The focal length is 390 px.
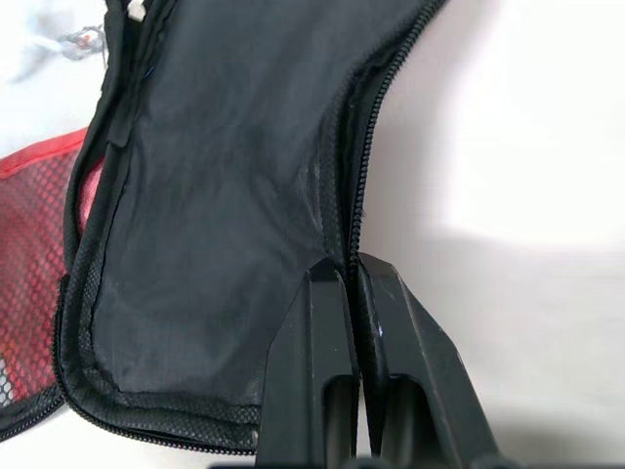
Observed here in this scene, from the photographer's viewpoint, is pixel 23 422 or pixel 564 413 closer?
pixel 564 413

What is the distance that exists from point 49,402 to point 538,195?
0.193m

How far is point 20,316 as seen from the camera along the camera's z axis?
0.548ft

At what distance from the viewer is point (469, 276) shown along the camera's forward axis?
4.40 inches

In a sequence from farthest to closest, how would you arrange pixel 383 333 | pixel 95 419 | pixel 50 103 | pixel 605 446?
pixel 50 103, pixel 95 419, pixel 605 446, pixel 383 333

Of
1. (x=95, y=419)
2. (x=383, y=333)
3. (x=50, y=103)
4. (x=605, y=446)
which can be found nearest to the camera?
(x=383, y=333)

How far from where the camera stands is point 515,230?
11.2cm

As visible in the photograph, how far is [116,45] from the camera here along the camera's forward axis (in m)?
0.196

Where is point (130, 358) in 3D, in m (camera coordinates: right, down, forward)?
(-0.060, 0.042, 0.129)

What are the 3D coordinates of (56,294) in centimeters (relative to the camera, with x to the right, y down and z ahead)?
(-10.4, 2.5, 15.7)

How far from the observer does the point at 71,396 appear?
0.129 metres

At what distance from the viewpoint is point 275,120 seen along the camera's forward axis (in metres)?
0.141

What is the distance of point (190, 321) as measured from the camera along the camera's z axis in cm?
12.4

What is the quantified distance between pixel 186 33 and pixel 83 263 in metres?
0.121

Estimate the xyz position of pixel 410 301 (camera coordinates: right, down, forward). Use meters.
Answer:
(0.019, 0.012, 0.071)

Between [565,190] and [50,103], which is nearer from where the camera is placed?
[565,190]

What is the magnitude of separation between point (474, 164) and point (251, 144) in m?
0.078

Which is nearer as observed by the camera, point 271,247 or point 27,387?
point 271,247

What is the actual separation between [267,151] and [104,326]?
0.087 meters

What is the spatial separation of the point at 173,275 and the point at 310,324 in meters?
0.084

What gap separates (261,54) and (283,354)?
0.137 meters

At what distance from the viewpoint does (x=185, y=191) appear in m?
0.152

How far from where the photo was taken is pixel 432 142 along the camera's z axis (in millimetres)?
126
